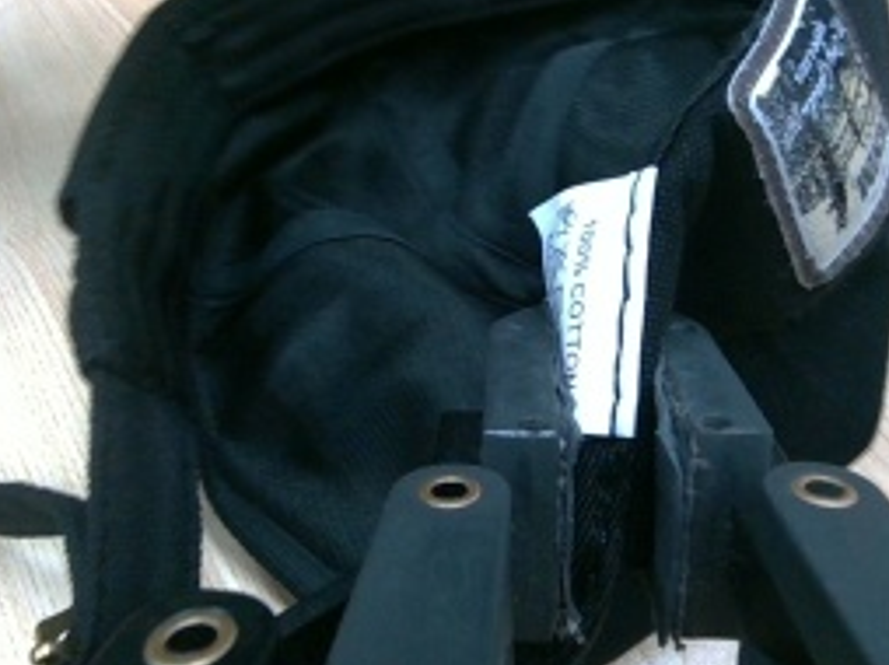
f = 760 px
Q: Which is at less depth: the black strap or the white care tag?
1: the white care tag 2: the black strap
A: 1
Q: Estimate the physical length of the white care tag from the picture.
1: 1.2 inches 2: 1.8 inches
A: 1
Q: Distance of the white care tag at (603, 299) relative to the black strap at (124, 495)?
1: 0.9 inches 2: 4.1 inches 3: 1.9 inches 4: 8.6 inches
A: 2
